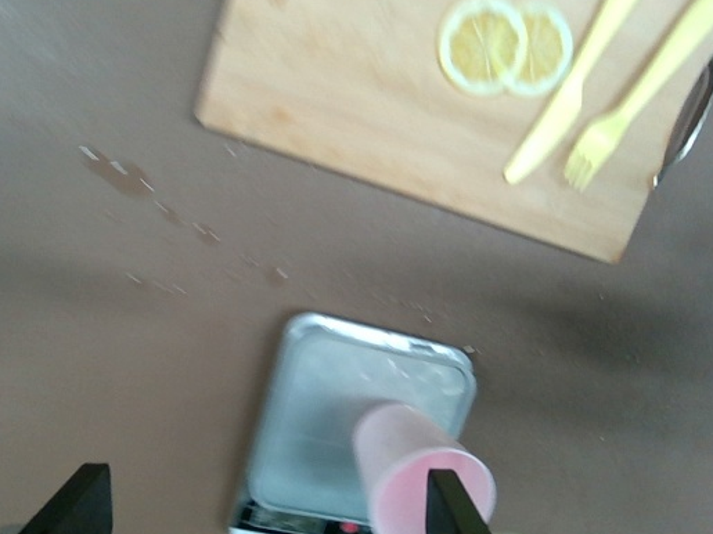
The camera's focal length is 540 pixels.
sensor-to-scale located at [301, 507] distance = 40.6 cm
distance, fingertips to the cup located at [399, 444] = 18.2 cm
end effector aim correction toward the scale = 0.8 cm right, then 11.9 cm down
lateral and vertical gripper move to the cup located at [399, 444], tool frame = 6.9 cm right, then 4.4 cm down
